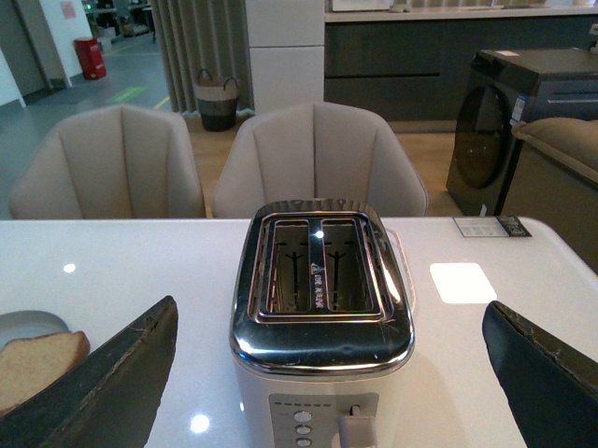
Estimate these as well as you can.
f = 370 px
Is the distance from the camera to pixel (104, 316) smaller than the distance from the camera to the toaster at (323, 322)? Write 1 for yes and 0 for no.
0

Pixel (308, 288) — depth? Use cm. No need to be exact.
36 centimeters or so.

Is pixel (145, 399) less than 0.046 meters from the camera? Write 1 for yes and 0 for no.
0

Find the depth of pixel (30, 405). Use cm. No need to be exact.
It's roughly 6 centimeters from the lens.

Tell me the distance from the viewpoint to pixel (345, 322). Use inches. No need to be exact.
12 inches from the camera.

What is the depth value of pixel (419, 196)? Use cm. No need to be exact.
85 centimeters or so.

